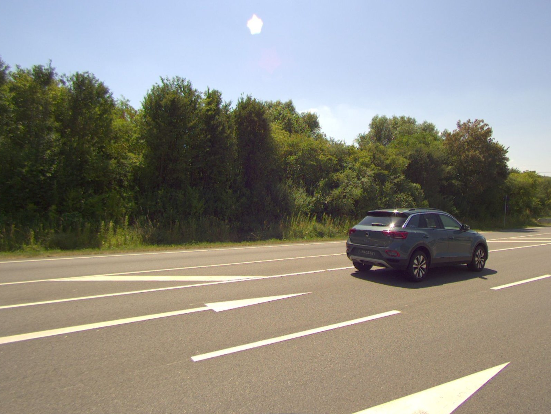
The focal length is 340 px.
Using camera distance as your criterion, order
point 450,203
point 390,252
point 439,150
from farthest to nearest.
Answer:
point 450,203 → point 439,150 → point 390,252

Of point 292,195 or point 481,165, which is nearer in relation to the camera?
point 292,195

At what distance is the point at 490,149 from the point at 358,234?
115ft

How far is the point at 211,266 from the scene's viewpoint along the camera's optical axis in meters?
8.69

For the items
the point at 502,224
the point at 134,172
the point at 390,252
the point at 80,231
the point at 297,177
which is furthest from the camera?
the point at 502,224

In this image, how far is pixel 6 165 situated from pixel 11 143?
3.54 ft

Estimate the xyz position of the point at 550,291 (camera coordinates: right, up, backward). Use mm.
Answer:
(5308, -1549, -6305)

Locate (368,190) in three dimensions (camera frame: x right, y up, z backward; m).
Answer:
(6.89, 1.14, -24.74)

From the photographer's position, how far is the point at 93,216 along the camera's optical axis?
1492 centimetres

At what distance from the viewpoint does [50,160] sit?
14214 millimetres

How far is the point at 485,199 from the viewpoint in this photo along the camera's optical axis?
38034mm

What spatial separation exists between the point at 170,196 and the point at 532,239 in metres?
19.1

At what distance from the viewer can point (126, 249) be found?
11.9 m

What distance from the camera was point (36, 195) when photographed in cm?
1385

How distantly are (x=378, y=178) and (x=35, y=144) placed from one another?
919 inches

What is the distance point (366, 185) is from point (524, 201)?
41.2 meters

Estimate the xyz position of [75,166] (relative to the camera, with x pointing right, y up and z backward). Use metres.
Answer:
(-9.02, 1.74, -15.77)

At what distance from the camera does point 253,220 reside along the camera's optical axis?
1884 cm

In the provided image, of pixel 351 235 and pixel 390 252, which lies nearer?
pixel 351 235

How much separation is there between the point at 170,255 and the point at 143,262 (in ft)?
4.36

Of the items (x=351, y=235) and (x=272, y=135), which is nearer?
(x=351, y=235)

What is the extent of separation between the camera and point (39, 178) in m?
13.7

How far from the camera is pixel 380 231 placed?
22.0 feet
